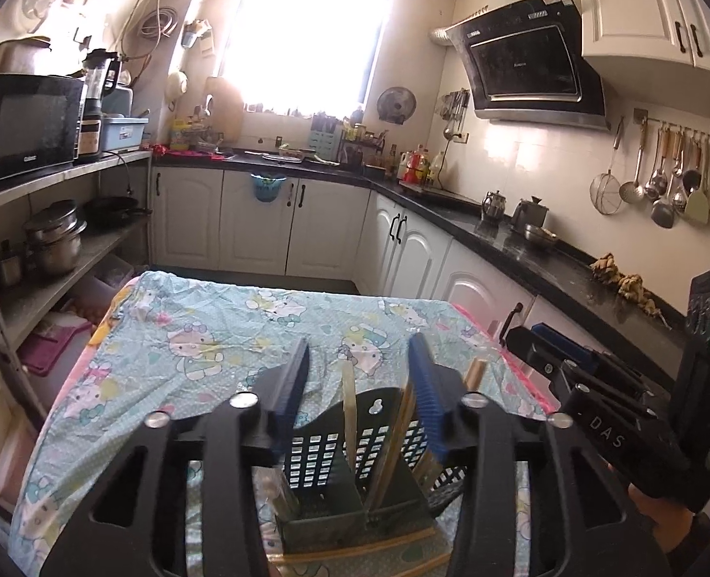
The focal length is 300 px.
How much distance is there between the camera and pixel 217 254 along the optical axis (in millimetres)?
1546

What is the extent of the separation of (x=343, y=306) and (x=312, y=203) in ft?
3.556

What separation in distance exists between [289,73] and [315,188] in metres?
1.035

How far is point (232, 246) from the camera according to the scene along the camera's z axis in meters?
1.547

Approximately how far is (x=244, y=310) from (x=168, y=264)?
1.308m

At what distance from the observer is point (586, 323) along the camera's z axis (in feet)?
1.438

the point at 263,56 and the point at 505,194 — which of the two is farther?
the point at 263,56

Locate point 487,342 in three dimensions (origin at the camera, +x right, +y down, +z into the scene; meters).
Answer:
(0.286, 0.118, 0.586)

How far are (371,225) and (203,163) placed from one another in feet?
3.169

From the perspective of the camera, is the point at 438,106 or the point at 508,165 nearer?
the point at 508,165

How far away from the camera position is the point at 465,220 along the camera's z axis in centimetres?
99.8

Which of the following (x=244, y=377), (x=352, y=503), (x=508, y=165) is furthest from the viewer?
(x=508, y=165)

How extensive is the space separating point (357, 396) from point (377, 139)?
80.16 inches

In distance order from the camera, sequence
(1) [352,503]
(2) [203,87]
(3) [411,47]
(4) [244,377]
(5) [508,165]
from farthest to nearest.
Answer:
(3) [411,47], (2) [203,87], (5) [508,165], (4) [244,377], (1) [352,503]

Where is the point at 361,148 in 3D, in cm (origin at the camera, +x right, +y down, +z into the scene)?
(4.4, -96.6, 189.5)

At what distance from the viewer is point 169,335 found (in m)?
0.408

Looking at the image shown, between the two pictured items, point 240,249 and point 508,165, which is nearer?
point 508,165

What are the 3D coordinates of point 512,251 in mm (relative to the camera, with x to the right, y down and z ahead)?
(422, -96, 709)

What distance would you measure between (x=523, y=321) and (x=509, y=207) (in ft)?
3.028

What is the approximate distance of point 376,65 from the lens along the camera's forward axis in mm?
1713

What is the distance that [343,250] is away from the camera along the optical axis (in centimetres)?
174.3

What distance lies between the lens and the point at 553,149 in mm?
998

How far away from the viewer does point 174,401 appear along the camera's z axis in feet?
1.007
